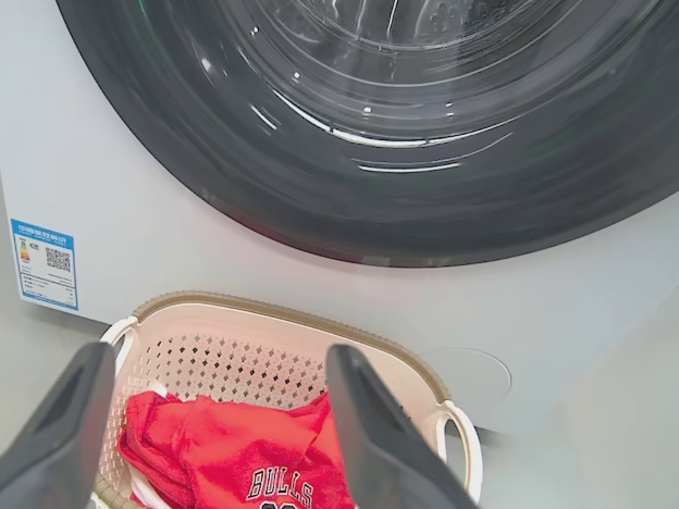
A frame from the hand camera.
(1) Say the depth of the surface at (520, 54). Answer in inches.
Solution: 15.4 in
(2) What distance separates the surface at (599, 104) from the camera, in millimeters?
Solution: 364 mm
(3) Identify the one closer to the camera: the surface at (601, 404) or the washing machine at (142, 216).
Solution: the washing machine at (142, 216)
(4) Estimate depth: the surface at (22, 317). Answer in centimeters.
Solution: 47.8 cm
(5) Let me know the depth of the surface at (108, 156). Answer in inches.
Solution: 16.6 in
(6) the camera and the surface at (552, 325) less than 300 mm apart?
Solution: no
